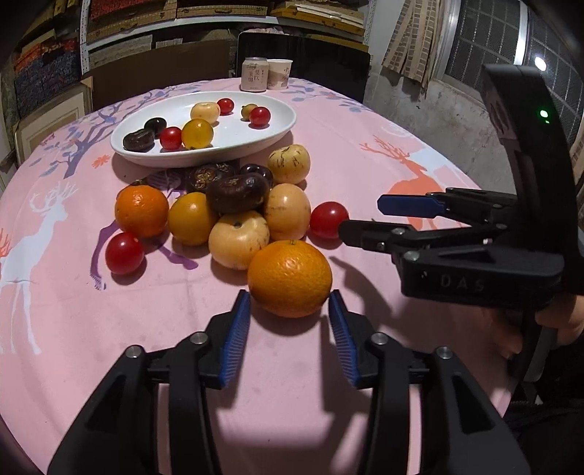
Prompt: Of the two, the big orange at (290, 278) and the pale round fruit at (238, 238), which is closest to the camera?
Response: the big orange

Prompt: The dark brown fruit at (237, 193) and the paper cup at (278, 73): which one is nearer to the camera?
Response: the dark brown fruit

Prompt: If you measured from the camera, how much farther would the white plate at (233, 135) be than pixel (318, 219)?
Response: 100 millimetres

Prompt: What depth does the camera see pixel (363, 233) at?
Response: 132 millimetres

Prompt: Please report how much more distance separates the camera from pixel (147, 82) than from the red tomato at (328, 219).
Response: 662 millimetres

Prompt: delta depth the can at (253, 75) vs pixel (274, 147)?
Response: 153 millimetres

